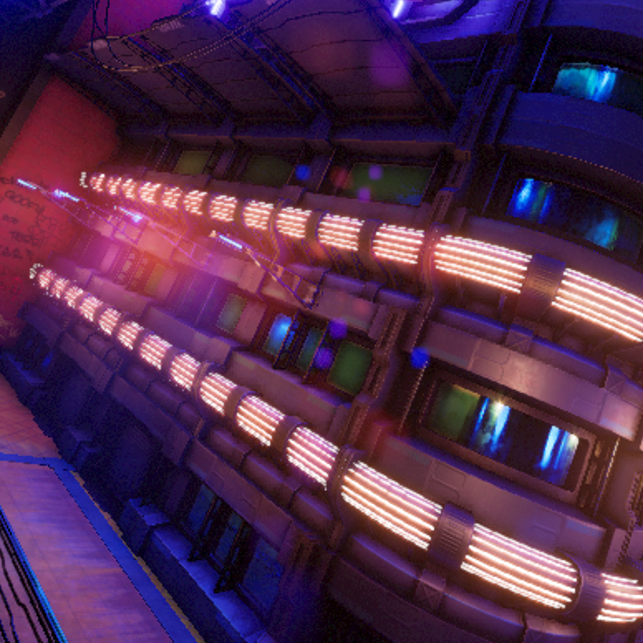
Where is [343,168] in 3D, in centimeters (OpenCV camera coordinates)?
(66, -437, 1451)

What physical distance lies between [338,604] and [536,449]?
4.58 metres

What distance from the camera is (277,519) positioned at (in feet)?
38.3

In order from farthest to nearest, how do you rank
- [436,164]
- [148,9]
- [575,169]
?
[148,9], [436,164], [575,169]

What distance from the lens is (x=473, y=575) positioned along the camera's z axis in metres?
9.79

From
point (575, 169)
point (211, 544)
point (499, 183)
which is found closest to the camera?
point (575, 169)

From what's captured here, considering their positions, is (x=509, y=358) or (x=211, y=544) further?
(x=211, y=544)

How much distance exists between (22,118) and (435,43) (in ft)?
59.9

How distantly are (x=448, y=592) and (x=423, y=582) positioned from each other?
0.47 meters

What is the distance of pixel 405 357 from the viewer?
434 inches

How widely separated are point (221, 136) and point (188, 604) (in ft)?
45.2

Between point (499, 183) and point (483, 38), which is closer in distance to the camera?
point (499, 183)

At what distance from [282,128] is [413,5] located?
5.28 m

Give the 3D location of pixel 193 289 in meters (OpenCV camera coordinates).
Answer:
(-4.18, -1.17, 17.80)

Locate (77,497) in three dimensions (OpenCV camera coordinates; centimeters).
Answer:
(-661, 468, 1572)

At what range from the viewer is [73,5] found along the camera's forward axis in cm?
2253

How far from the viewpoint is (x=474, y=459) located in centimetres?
1027

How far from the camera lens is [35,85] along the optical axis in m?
22.2

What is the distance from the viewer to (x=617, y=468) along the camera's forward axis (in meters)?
10.8

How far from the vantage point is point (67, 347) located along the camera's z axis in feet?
67.9

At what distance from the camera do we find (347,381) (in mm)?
12449

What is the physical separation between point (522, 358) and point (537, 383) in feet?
1.65
